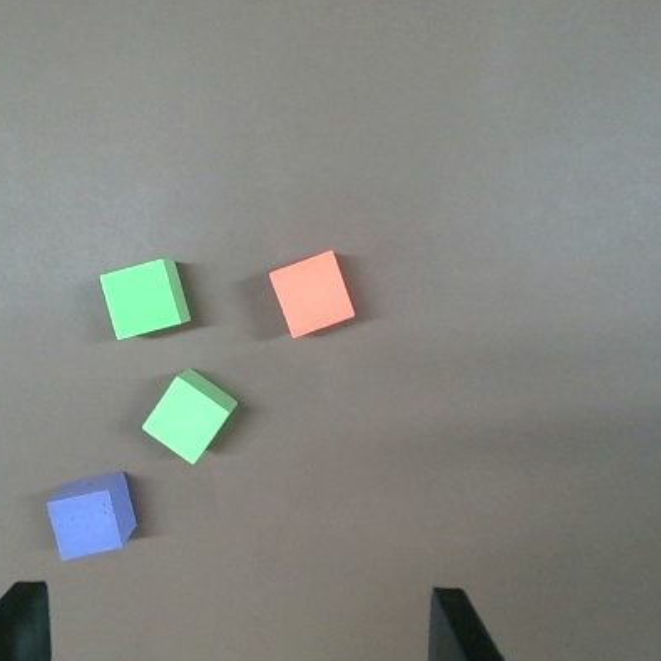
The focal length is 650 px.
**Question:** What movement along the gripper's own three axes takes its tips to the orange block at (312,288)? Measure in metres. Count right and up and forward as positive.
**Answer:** (0.037, 0.103, 0.426)

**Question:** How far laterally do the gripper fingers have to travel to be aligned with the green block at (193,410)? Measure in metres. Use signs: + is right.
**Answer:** -0.071

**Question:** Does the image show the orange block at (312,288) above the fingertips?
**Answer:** yes

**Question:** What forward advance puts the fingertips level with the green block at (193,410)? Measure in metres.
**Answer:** 0.434

